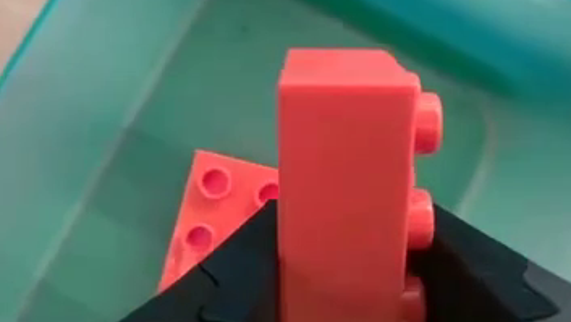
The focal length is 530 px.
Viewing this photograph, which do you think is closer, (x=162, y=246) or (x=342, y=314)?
(x=342, y=314)

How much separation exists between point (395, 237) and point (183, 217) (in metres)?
0.08

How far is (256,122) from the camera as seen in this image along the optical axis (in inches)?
6.75

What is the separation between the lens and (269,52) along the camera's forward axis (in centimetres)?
17.3

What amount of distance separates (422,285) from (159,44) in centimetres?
11.8

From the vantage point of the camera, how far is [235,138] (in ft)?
0.56

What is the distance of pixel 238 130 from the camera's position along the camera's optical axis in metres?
0.17

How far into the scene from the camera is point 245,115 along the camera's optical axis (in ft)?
0.56

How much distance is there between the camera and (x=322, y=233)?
8.0cm

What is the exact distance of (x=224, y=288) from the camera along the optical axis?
0.07 m

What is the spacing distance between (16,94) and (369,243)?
0.08m

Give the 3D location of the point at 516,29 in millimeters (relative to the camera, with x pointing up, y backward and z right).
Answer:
(35, -135, 62)

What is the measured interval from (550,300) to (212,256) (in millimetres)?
46

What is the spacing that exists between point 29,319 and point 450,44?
0.16 m

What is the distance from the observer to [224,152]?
171 mm

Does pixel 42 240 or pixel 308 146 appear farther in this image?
pixel 42 240

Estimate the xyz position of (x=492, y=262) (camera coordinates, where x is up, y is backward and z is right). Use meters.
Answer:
(-0.015, -0.075, 0.030)

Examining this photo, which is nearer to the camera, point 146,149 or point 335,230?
point 335,230

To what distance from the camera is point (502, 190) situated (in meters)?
0.17

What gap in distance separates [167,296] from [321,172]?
1.06 inches

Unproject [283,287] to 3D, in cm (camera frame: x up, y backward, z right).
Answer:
(-1.9, -8.3, 0.0)
